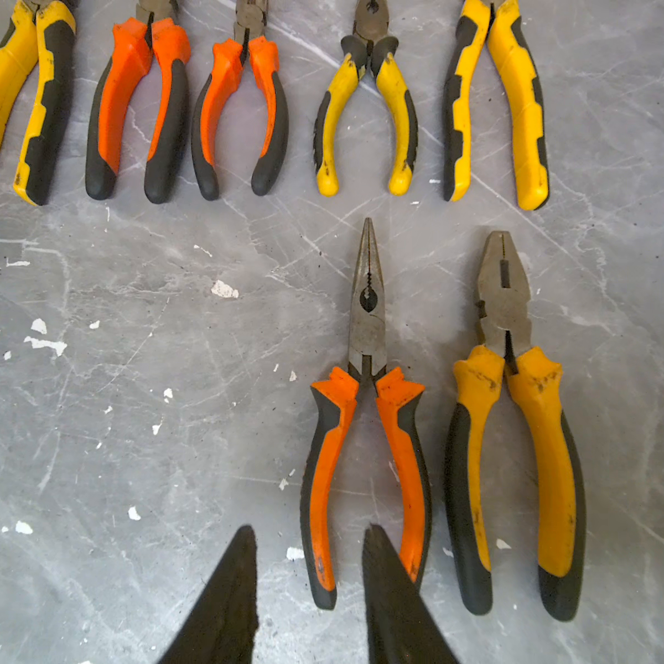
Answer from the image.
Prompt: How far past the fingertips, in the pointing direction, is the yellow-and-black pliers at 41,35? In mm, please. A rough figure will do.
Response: 213

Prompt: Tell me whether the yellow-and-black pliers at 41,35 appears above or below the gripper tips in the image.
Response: above

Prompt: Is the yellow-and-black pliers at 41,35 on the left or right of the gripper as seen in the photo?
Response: left

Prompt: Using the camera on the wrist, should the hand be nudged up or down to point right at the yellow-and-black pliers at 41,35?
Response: up

